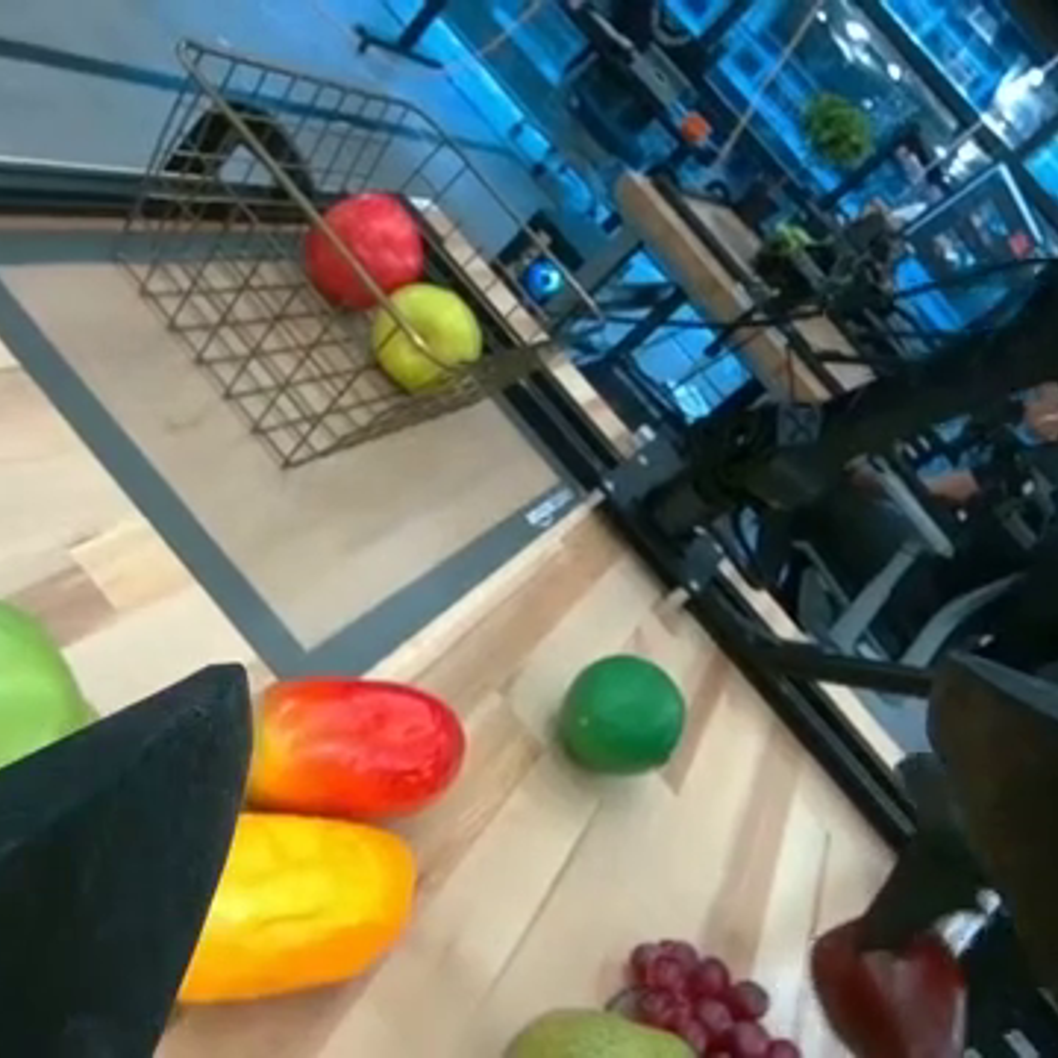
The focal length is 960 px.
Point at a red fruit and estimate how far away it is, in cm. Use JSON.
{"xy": [360, 745], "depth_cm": 36.7}
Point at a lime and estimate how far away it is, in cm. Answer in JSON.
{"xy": [621, 715], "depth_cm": 53.4}
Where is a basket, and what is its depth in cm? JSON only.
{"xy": [289, 142], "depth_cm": 71.3}
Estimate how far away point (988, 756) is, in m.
0.094
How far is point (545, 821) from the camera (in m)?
0.511
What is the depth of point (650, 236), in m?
2.079
